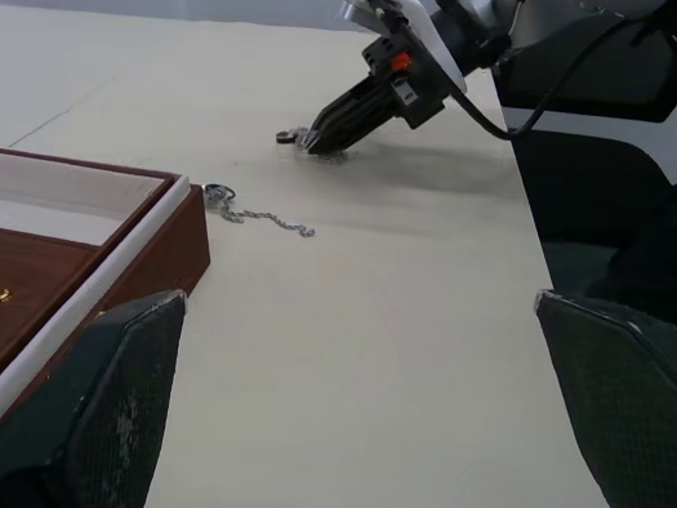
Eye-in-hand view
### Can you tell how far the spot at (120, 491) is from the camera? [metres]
Depth: 0.067 m.

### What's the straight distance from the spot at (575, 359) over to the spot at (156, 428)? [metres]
roughly 0.072 m

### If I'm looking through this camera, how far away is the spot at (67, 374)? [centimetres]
Roughly 6.4 cm from the viewpoint.

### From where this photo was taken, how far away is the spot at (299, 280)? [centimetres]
I'd estimate 28.7 cm.

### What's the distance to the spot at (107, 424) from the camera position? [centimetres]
6.3 cm.

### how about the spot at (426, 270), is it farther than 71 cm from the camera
no

